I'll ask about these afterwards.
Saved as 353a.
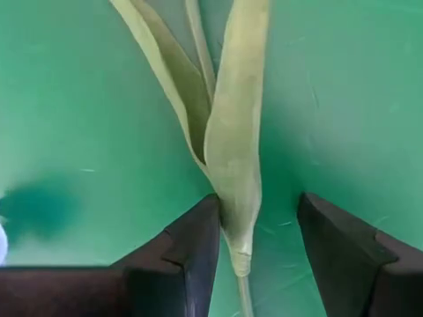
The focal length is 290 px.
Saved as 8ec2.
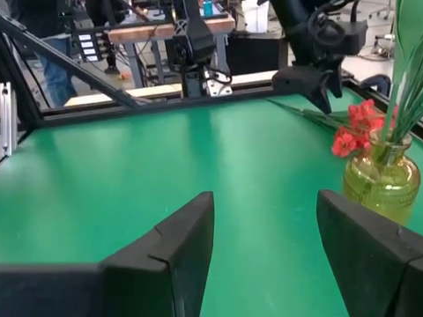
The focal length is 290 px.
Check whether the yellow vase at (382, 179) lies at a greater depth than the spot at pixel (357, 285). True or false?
true
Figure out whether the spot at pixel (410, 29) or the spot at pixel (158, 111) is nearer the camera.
the spot at pixel (410, 29)
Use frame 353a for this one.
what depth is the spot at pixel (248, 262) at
11.1 cm
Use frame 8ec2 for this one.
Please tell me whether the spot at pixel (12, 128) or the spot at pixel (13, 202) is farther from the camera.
the spot at pixel (12, 128)
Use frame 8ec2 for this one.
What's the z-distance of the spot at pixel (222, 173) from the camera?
43.5 cm
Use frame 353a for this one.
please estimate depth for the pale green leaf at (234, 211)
10.3 cm
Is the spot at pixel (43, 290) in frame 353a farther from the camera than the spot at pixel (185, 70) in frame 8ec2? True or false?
false
